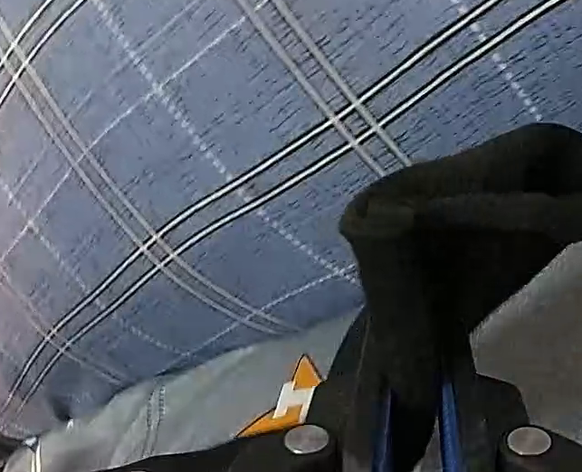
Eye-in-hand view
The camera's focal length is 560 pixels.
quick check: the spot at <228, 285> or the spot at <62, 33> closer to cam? spot at <62, 33>
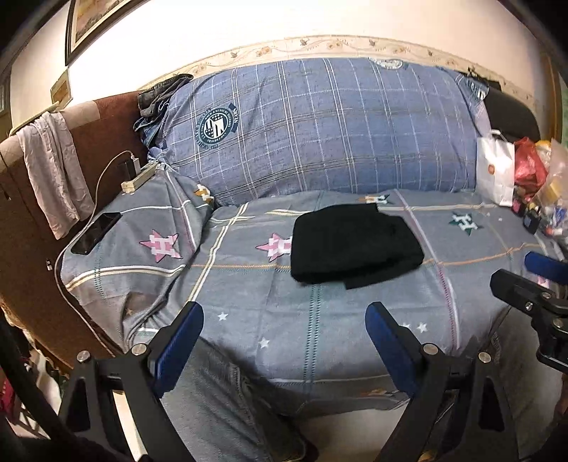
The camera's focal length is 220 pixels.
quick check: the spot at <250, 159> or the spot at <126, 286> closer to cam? spot at <126, 286>
